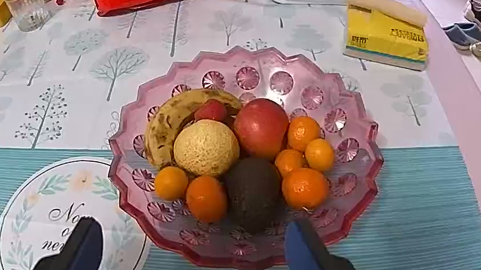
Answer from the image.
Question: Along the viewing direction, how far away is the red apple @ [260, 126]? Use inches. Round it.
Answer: 14 in

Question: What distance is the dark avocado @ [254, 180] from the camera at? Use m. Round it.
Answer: 0.32 m

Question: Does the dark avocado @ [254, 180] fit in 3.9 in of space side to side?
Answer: yes

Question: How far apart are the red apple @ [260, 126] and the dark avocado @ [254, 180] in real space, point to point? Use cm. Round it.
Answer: 6 cm

